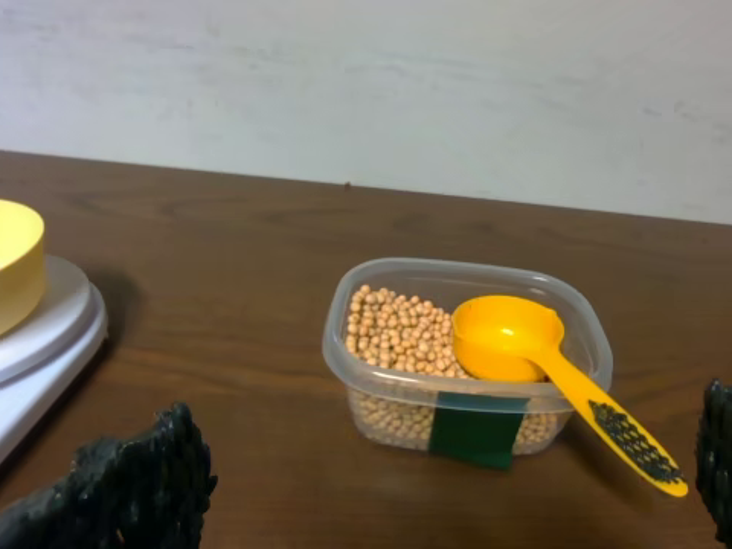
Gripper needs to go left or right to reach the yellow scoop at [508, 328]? Right
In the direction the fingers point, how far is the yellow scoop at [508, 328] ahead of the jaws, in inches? About 7.2 in
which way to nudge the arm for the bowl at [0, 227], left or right Left
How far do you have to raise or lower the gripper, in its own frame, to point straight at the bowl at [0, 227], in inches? Down by 1.2 in
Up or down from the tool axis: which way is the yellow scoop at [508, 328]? Down
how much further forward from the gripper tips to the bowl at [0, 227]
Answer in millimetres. About 216 mm
